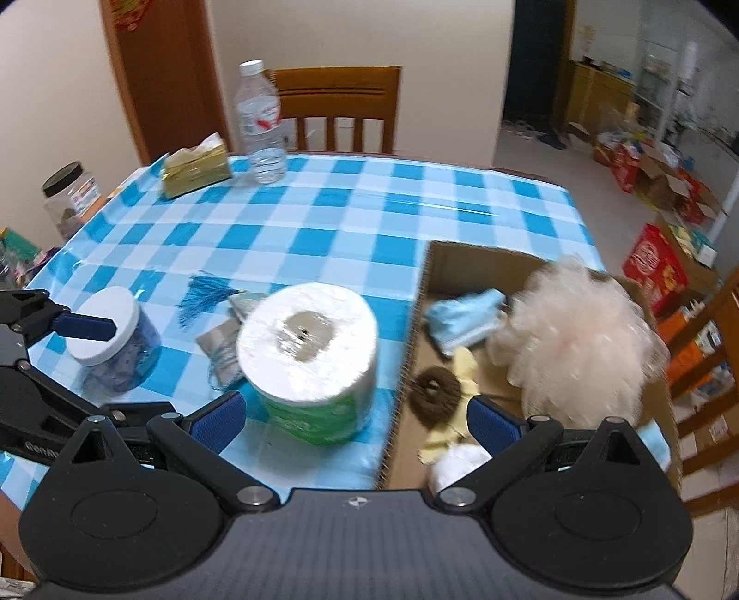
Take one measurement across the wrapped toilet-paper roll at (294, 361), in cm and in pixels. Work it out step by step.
True size ≈ 9.4 cm
Edges: (238, 358), (375, 366)
Apparent size = sqrt((375 - 238)^2 + (366 - 358)^2) = 137 px
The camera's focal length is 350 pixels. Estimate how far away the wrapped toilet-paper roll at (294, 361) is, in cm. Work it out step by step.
Depth = focal length * true size / apparent size = 350 * 9.4 / 137 = 24.0 cm
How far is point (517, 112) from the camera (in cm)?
295.1
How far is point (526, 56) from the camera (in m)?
2.499
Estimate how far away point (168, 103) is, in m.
1.635
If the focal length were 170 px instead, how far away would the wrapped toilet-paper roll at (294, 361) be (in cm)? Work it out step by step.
Depth = focal length * true size / apparent size = 170 * 9.4 / 137 = 11.7 cm
